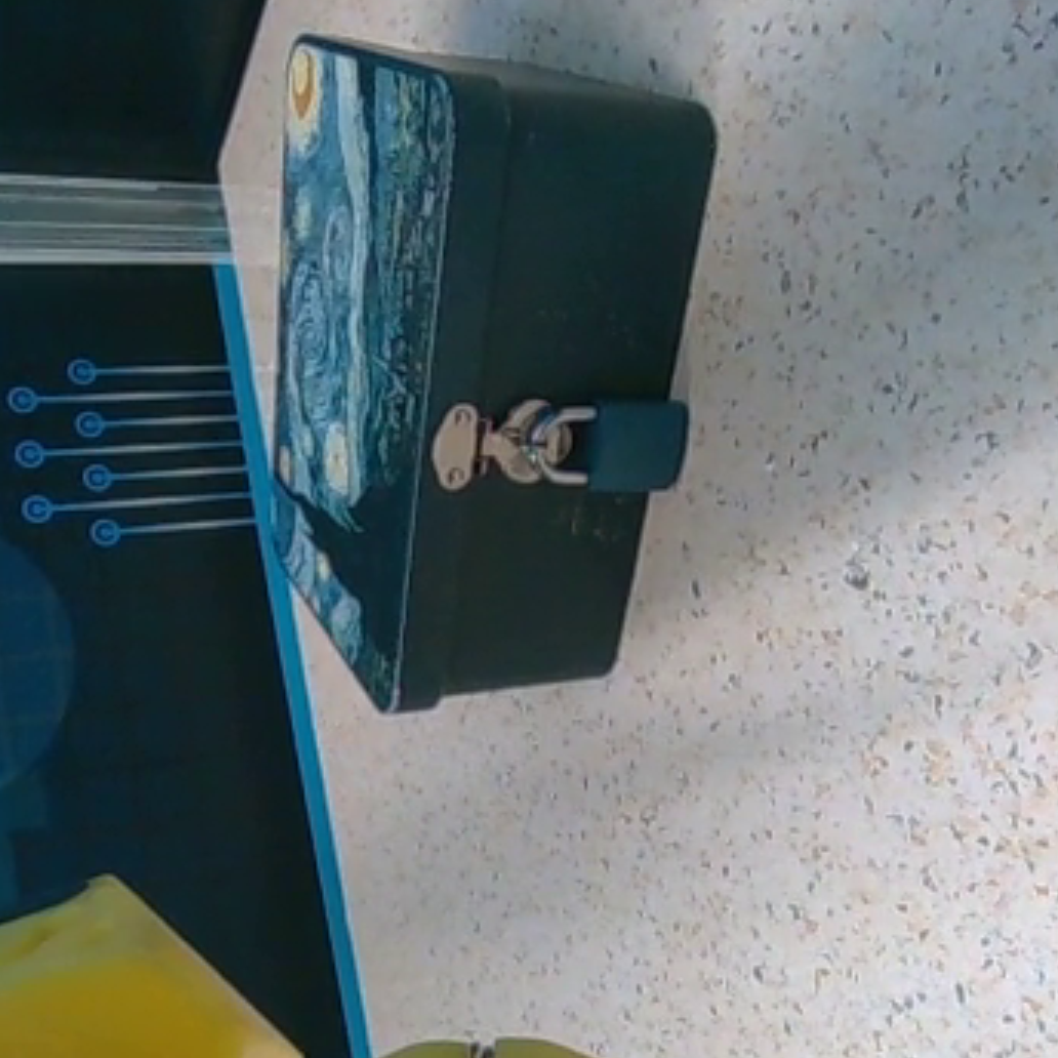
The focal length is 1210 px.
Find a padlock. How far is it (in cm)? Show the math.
Pixel: (638, 447)
Edges: (524, 447), (687, 447)
Size in the image = 687 - 524 = 163 px
Physical size ≈ 4.6 cm
Distance = focal length * physical size / size in the image = 1210 * 4.6 / 163 = 34.1 cm
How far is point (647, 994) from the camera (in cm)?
37.8
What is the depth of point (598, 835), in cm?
39.7
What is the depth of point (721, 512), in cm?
31.8
